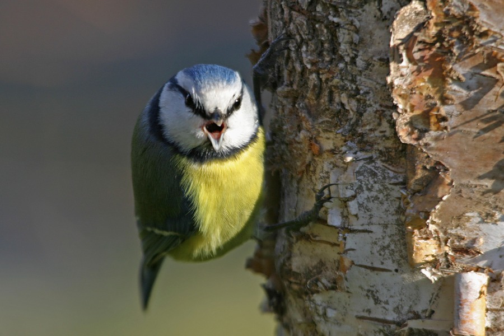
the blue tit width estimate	2.0 in.
